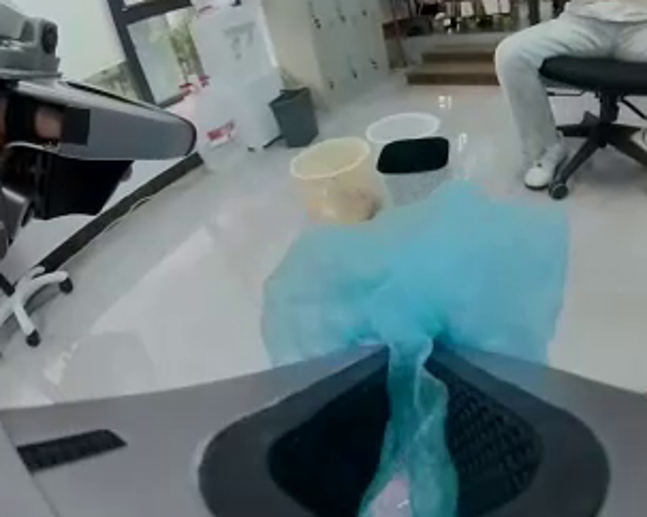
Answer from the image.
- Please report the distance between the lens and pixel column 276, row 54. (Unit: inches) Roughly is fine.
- 85 inches
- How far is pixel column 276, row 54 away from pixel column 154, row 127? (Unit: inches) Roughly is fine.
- 97 inches
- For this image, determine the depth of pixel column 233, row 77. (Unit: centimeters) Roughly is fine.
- 169 centimeters
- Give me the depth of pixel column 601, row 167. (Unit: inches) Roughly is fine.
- 36 inches
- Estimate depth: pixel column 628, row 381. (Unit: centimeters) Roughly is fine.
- 47 centimeters
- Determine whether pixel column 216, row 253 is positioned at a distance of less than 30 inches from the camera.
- No
